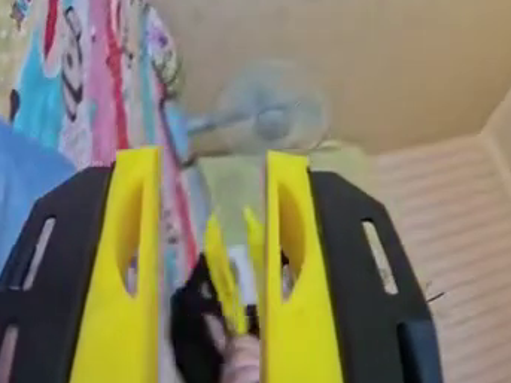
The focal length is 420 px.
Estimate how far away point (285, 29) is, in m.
1.802
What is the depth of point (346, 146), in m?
2.684
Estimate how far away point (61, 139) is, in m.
0.514
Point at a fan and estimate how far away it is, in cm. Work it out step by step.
Pixel: (268, 106)
Endpoints: (257, 63), (257, 154)
Span in pixels = 154 - 63 = 91 px
Real span: about 33.6 cm
Distance from the camera = focal length * real span / span in pixels = 420 * 33.6 / 91 = 155.1 cm
